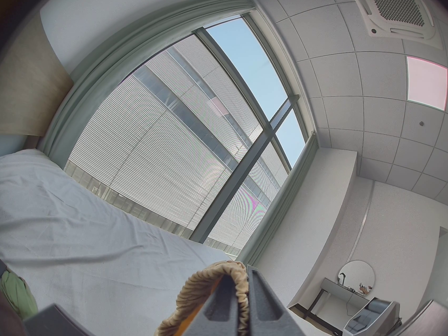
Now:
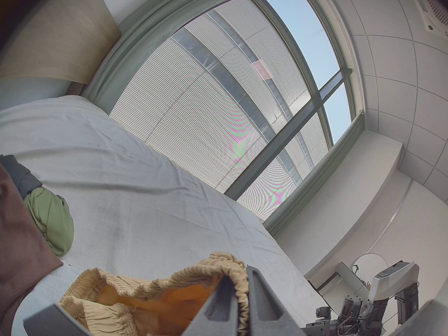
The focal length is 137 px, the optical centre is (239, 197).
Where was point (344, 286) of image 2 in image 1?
[334, 299]
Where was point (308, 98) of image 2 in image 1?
[261, 130]
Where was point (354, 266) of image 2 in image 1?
[341, 275]
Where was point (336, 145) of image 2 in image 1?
[294, 168]
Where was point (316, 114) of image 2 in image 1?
[270, 143]
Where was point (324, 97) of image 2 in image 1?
[275, 126]
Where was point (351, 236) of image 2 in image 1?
[327, 250]
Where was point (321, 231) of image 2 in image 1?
[296, 254]
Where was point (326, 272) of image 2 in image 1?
[313, 291]
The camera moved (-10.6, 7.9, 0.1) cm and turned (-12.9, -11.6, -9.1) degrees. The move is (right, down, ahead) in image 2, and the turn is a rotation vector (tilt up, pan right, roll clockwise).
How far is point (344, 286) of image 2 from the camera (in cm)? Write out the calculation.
In image 1: (334, 299)
Lens distortion: too large to triangulate
Depth by eye ~ 170.6 cm
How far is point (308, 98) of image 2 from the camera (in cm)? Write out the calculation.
In image 1: (261, 130)
Lens distortion: too large to triangulate
Depth by eye ~ 138.3 cm
